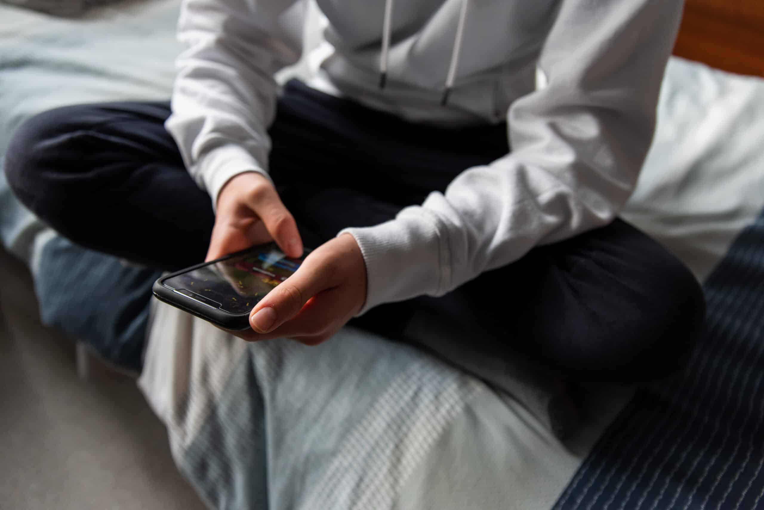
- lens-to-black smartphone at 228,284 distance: 26 inches
